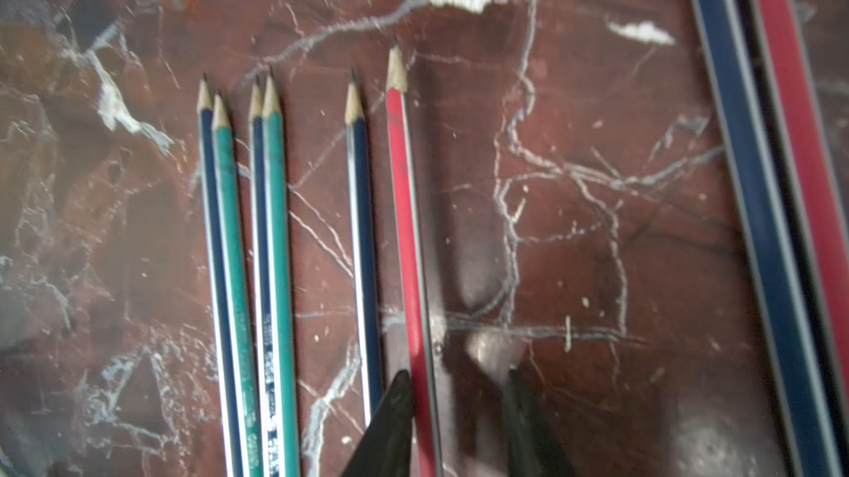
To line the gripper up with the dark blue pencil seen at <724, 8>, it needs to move 61mm to the right.
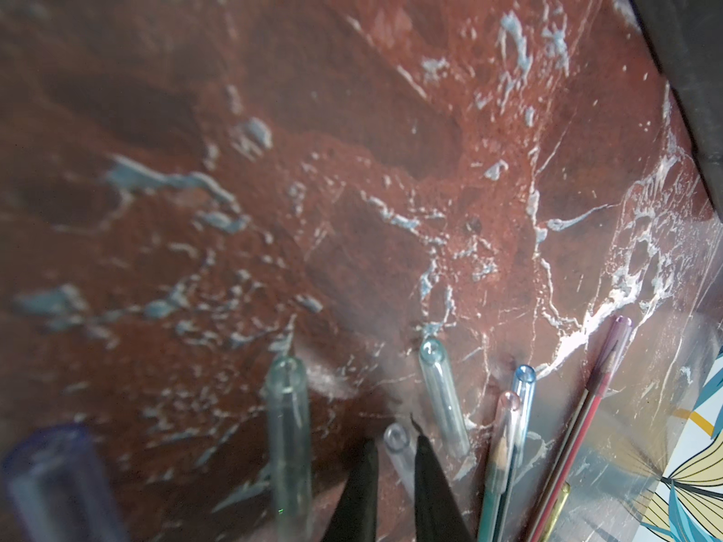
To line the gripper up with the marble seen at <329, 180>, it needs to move 14mm to the left.
